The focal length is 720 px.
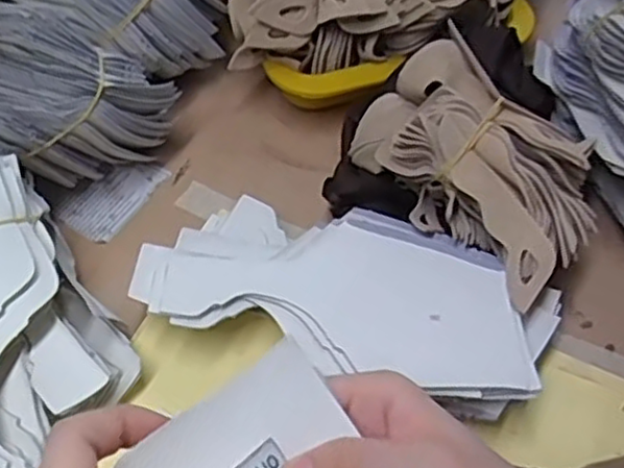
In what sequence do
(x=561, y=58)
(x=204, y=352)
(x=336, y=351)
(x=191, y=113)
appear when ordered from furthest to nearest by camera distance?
(x=191, y=113) > (x=561, y=58) > (x=204, y=352) > (x=336, y=351)

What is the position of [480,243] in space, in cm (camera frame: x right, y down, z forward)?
(9.4, 0.6, 42.4)

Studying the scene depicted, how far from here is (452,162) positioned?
409 millimetres

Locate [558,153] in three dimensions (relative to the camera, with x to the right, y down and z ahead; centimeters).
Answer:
(13.3, -4.3, 41.6)

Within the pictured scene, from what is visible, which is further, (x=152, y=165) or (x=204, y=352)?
(x=152, y=165)

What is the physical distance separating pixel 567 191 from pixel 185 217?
230 mm

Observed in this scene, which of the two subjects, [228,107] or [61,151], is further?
[228,107]

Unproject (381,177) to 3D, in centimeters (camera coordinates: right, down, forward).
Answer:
(4.2, -3.5, 46.2)

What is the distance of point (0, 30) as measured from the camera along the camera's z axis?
39.7 centimetres

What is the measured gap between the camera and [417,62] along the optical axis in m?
0.444

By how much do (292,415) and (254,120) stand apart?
308mm

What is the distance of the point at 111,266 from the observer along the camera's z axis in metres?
0.452

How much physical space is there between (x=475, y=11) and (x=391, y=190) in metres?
0.140

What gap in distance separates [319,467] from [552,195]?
235mm

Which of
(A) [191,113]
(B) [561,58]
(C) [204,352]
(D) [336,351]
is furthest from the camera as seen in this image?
(A) [191,113]

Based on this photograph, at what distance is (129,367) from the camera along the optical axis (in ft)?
1.314

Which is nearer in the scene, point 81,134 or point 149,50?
point 81,134

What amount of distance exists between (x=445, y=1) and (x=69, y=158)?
260 mm

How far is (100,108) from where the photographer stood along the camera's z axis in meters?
0.427

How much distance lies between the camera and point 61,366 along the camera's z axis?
367 mm

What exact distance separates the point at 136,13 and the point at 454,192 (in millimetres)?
233

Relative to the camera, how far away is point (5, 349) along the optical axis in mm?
357

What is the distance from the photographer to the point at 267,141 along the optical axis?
20.41 inches
